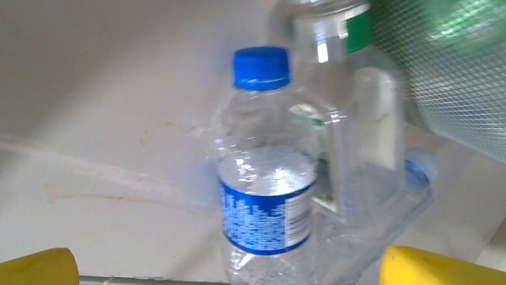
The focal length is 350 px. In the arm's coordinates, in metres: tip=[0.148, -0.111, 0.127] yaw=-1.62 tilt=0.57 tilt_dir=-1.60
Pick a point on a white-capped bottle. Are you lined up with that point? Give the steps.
White-capped bottle: at (337, 101)
Going straight down, the gripper lands at: (109, 127)
Gap right in the picture ≈ 0.121 m
Gap up in the picture ≈ 0.001 m
Picture right, in the arm's axes = (cos(yaw), sin(yaw)) = (cos(-1.62), sin(-1.62)) = (-0.049, -0.999)
Picture up, in the arm's axes = (-sin(yaw), cos(yaw)) = (0.999, -0.049)
Move = gap right * picture right + gap up * picture up = 0.121 * (-0.049, -0.999) + 0.001 * (0.999, -0.049) = (-0.005, -0.121) m
Goal = tip + move = (0.148, -0.111) + (-0.005, -0.121) = (0.143, -0.232) m
Length of the move = sqrt((-0.005)^2 + (-0.121)^2) = 0.121 m
Lined up (within 0.02 m)? 0.121 >= 0.02, so no
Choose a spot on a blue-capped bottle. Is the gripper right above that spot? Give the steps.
Blue-capped bottle: at (261, 189)
Going straight down, the gripper lands at: (109, 127)
Gap right in the picture ≈ 0.063 m
Gap up in the picture ≈ -0.036 m
Picture right, in the arm's axes = (cos(yaw), sin(yaw)) = (cos(-1.62), sin(-1.62)) = (-0.049, -0.999)
Picture up, in the arm's axes = (-sin(yaw), cos(yaw)) = (0.999, -0.049)
Move = gap right * picture right + gap up * picture up = 0.063 * (-0.049, -0.999) + (-0.036) * (0.999, -0.049) = (-0.039, -0.061) m
Goal = tip + move = (0.148, -0.111) + (-0.039, -0.061) = (0.109, -0.172) m
Length of the move = sqrt((-0.039)^2 + (-0.061)^2) = 0.072 m
Lined up (within 0.02 m)? 0.072 >= 0.02, so no
